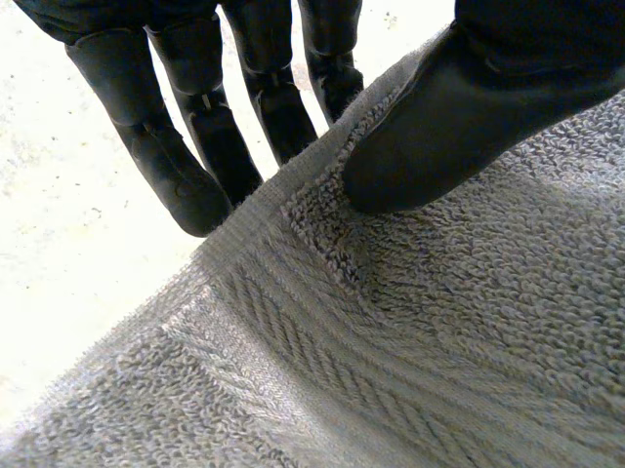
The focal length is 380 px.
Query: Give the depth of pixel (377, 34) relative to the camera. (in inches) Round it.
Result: The camera is 23 in from pixel (377, 34).
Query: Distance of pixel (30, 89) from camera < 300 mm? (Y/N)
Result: N.
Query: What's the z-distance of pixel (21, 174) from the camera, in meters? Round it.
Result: Looks like 0.41 m.
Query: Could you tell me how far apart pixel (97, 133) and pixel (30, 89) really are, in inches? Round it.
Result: The distance is about 3 in.
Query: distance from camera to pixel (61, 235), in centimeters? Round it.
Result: Somewhere near 43 cm.
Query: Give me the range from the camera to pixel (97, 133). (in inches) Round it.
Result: It's about 17 in away.
